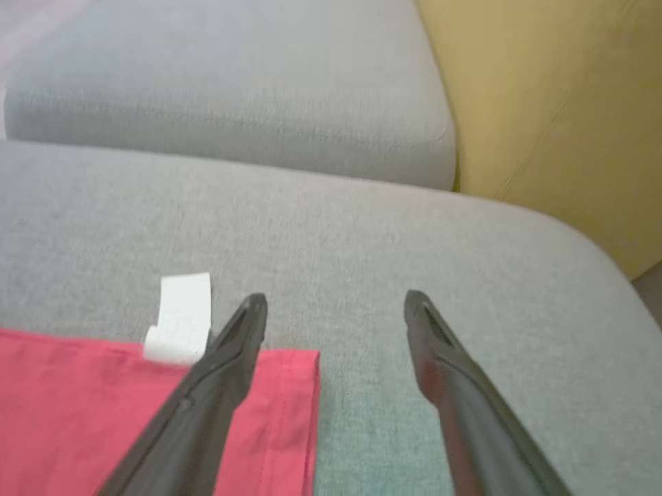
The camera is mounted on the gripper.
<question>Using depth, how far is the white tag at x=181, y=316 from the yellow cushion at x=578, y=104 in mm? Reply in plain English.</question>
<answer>The estimated distance from the yellow cushion at x=578, y=104 to the white tag at x=181, y=316 is 374 mm.</answer>
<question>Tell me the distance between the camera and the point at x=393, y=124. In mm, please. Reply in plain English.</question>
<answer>The point at x=393, y=124 is at a depth of 403 mm.</answer>
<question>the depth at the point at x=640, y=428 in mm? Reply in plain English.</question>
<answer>The camera sees the point at x=640, y=428 at a depth of 180 mm.</answer>
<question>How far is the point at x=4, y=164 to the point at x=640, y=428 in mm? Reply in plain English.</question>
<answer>Taking depth into account, the point at x=4, y=164 and the point at x=640, y=428 are 446 mm apart.</answer>
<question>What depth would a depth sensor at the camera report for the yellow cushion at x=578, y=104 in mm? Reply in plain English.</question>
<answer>Measured from the camera, the yellow cushion at x=578, y=104 is 314 mm away.</answer>
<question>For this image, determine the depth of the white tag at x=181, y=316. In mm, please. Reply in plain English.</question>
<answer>The distance from the camera to the white tag at x=181, y=316 is 171 mm.</answer>
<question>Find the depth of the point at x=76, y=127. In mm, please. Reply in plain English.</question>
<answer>Judging by eye, the point at x=76, y=127 is 371 mm from the camera.</answer>
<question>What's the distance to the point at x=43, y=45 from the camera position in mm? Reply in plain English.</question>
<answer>In camera coordinates, the point at x=43, y=45 has a depth of 407 mm.</answer>
